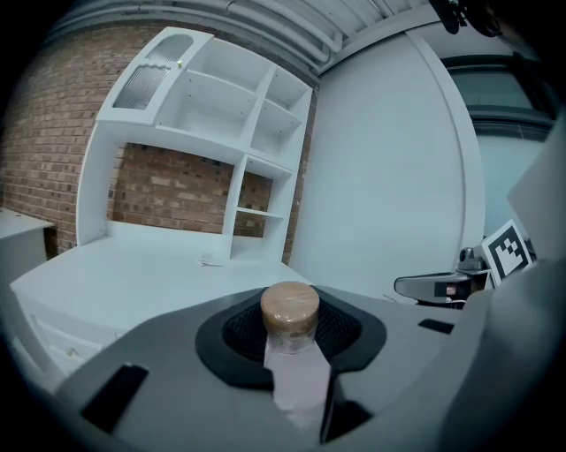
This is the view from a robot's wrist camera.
real distance the bottle located at [290, 318] to the point at [341, 231]	31 inches
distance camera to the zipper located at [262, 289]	not in this picture
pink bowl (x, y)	pink bowl not found
